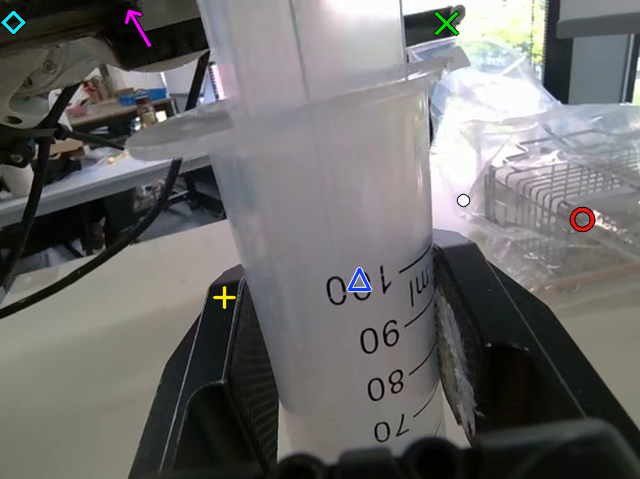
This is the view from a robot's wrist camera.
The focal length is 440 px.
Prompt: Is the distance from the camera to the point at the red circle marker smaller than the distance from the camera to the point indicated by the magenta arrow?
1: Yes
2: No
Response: 2

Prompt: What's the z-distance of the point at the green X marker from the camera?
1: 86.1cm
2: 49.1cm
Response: 1

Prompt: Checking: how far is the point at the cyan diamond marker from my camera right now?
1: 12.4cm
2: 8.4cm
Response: 2

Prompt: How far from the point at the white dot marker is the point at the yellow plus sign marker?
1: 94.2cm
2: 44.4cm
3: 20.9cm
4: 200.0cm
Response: 2

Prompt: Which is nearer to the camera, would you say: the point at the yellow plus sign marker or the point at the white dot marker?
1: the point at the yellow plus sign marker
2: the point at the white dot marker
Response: 1

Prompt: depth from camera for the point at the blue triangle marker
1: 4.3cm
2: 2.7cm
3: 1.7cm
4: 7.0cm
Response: 4

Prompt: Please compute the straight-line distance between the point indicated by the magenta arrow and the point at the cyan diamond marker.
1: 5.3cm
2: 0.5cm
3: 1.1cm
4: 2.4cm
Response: 4

